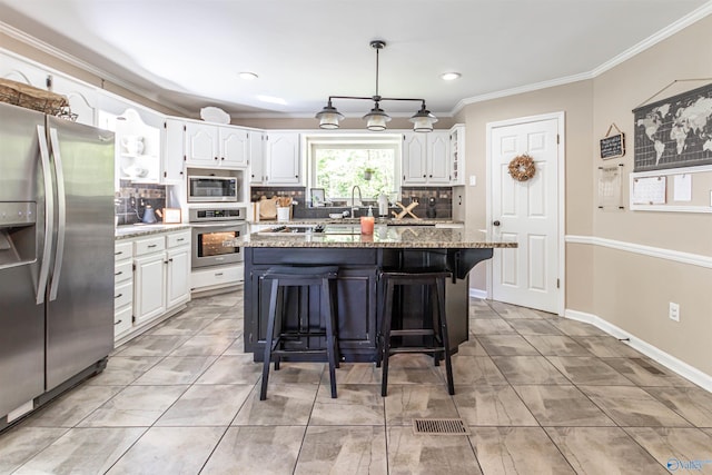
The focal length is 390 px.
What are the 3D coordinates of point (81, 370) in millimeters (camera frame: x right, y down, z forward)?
(-1705, 830, 2451)

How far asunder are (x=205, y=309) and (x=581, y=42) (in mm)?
4289

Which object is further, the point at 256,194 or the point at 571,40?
the point at 256,194

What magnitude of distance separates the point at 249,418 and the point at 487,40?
3.12m

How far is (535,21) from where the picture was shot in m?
2.77

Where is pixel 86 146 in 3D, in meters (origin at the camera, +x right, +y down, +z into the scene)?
(-1.64, -0.56, 2.40)

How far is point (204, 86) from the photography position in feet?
14.1

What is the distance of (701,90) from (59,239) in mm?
3981

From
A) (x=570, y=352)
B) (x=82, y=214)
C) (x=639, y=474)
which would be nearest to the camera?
(x=639, y=474)

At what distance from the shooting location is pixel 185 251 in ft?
14.0

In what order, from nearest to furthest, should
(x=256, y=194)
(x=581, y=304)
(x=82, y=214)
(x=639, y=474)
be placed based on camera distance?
(x=639, y=474) → (x=82, y=214) → (x=581, y=304) → (x=256, y=194)

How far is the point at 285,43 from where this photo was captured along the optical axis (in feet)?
10.3

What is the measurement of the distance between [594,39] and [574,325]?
2.49 metres

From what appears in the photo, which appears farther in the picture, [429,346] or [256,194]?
[256,194]

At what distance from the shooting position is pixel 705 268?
2539 mm

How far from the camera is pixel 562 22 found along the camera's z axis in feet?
9.13

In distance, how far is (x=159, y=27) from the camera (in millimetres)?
2857

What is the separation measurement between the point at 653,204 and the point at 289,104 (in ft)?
13.0

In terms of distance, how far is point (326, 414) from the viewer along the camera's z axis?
2146 millimetres

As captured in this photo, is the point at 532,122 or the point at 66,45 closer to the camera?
the point at 66,45

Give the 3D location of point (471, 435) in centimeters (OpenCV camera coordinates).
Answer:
(57, 98, 195)

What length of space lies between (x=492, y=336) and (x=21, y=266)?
3291 millimetres

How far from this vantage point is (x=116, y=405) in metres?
2.24
